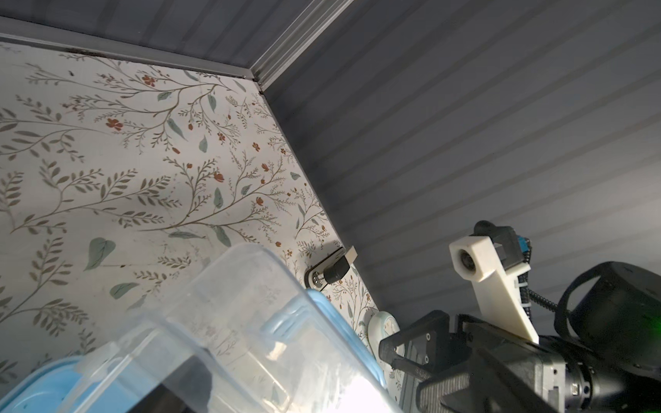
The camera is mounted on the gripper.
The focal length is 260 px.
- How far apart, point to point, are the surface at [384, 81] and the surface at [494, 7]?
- 20.3 centimetres
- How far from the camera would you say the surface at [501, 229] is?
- 20.8 centimetres
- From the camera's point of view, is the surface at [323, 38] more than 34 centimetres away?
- yes
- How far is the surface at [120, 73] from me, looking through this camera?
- 34.1 centimetres
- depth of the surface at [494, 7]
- 42.8 centimetres
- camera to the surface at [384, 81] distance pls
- 53.0 centimetres
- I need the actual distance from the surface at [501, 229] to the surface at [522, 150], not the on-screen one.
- 35.1 centimetres
